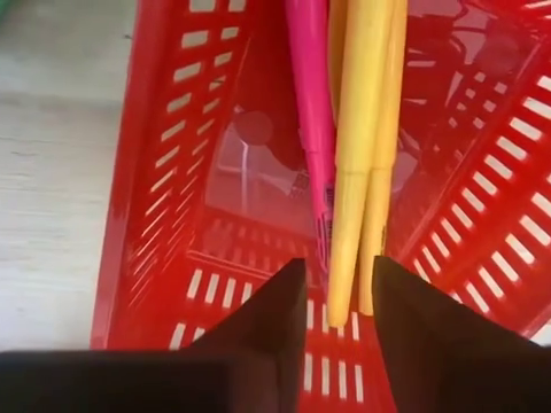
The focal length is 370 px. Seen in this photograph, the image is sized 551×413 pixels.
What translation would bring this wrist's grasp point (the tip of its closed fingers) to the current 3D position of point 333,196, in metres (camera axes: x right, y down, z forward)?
(0.000, -0.022, 0.014)

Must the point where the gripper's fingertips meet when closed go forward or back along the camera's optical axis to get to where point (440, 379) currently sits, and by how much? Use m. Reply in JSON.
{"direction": "back", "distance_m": 0.046}

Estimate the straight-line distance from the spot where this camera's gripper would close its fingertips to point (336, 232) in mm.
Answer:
21

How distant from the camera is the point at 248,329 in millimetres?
63

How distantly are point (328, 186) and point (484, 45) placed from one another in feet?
0.213

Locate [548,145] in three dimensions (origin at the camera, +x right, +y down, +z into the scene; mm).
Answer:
(79, -18, 101)

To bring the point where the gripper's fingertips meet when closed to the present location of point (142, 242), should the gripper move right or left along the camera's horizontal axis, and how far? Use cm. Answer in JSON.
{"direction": "left", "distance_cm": 5.3}

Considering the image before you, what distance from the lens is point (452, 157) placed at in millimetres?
130

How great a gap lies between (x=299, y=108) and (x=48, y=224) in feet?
0.375

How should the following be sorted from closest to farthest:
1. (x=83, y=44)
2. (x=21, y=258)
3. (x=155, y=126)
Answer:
(x=155, y=126) → (x=83, y=44) → (x=21, y=258)

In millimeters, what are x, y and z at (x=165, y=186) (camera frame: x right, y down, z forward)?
(-28, -5, 98)

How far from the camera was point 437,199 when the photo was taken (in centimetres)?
13.9

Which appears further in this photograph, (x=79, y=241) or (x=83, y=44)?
(x=79, y=241)

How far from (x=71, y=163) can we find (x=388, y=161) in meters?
0.113

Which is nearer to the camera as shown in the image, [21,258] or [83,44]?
[83,44]

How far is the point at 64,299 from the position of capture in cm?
17.8

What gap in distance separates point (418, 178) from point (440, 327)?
8.3 cm

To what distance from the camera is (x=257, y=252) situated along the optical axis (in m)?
0.156

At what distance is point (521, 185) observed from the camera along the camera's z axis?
10.8 centimetres

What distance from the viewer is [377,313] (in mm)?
94

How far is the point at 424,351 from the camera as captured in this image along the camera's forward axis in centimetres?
6.8

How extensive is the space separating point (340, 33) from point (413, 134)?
0.050 meters

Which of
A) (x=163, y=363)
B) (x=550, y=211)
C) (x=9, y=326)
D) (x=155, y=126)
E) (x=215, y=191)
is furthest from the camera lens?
(x=9, y=326)

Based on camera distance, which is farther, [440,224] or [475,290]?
[440,224]

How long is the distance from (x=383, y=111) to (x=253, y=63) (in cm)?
4.4

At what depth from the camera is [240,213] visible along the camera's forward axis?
0.480ft

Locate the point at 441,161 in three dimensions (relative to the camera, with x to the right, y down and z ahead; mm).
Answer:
(61, -17, 131)
